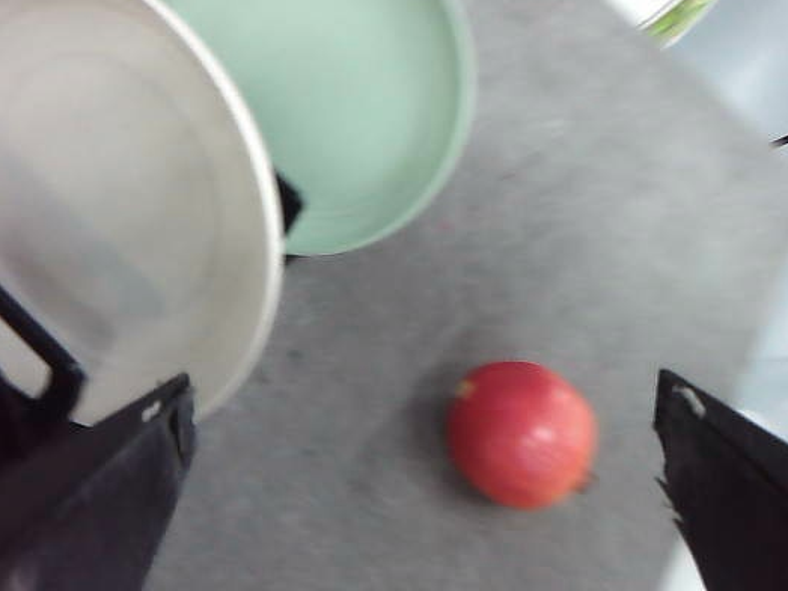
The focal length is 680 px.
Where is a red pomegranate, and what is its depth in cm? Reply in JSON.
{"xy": [522, 431], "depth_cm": 36.9}
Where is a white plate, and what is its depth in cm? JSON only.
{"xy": [100, 172], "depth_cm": 30.9}
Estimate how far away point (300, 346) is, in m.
0.413
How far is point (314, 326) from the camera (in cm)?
42.5
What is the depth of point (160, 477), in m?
0.108
